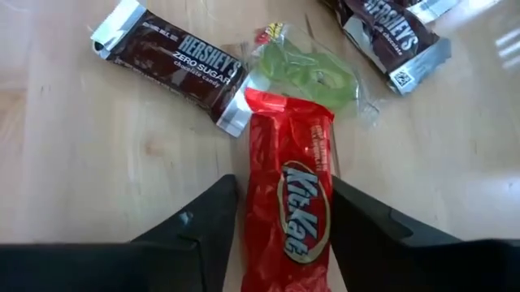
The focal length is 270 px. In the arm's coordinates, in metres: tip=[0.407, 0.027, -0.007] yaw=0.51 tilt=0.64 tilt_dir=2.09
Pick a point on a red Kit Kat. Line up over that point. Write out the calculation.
Red Kit Kat: at (294, 195)
Where the gripper would land: (284, 189)
Error right in the picture ≈ 0.001 m
Error up in the picture ≈ -0.004 m
Picture right, in the arm's axes = (cos(yaw), sin(yaw)) = (cos(0.51), sin(0.51)) = (0.873, 0.488)
Picture up, in the arm's axes = (-sin(yaw), cos(yaw)) = (-0.488, 0.873)
Move = error right · picture right + error up · picture up = 0.001 · (0.873, 0.488) + (-0.004) · (-0.488, 0.873) = (0.003, -0.003) m
Target = tip + move = (0.407, 0.027) + (0.003, -0.003) = (0.410, 0.024) m
Distance to move = √(0.003² + (-0.003)²) = 0.004 m
Lined up before moving (within 0.02 m)? 0.004 < 0.02, so yes
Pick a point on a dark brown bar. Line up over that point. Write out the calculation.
Dark brown bar: at (175, 65)
Where the gripper would land: (284, 189)
Error right in the picture ≈ -0.047 m
Error up in the picture ≈ 0.051 m
Picture right, in the arm's axes = (cos(yaw), sin(yaw)) = (cos(0.51), sin(0.51)) = (0.873, 0.488)
Picture up, in the arm's axes = (-sin(yaw), cos(yaw)) = (-0.488, 0.873)
Move = error right · picture right + error up · picture up = -0.047 · (0.873, 0.488) + 0.051 · (-0.488, 0.873) = (-0.066, 0.022) m
Target = tip + move = (0.407, 0.027) + (-0.066, 0.022) = (0.341, 0.049) m
Distance to move = √((-0.066)² + 0.022²) = 0.070 m
Lined up before moving (within 0.02 m)? 0.070 ≥ 0.02, so no
